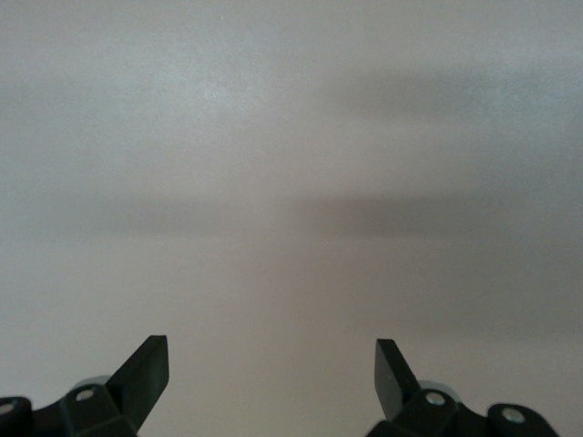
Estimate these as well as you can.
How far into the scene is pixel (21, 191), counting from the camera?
Close to 34.0 cm.
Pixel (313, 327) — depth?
36.9 cm or so.
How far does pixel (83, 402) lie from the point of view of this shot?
I'd estimate 10.4 cm.
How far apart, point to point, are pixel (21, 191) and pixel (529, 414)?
About 41.9 cm.
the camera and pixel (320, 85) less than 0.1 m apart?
No.
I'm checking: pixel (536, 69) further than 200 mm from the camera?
Yes.
